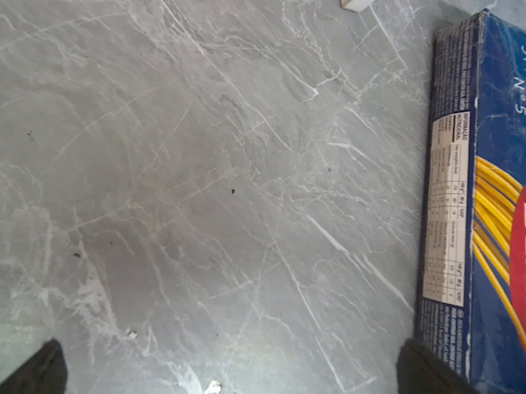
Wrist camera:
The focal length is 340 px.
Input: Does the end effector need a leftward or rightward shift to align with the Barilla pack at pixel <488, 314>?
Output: Horizontally, the Barilla pack at pixel <488, 314> is offset from the gripper to the right.
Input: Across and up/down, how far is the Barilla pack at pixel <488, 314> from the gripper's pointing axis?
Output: The sideways and vertical offset from the gripper's axis to the Barilla pack at pixel <488, 314> is 128 mm right and 50 mm down.
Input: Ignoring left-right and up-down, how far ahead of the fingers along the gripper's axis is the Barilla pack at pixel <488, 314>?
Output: Along the tool axis, the Barilla pack at pixel <488, 314> sits beyond the tool tip by 58 mm.
